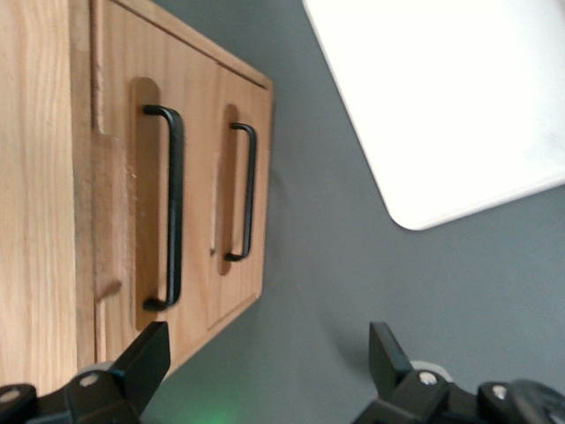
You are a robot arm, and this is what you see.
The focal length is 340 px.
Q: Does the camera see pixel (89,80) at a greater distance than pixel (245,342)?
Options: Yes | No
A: No
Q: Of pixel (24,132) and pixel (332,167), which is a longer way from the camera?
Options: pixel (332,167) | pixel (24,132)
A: pixel (332,167)
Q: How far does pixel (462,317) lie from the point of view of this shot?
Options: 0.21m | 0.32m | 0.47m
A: 0.47m
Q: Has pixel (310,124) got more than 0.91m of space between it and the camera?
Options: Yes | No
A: No
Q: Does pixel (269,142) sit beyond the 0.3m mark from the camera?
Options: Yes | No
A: Yes
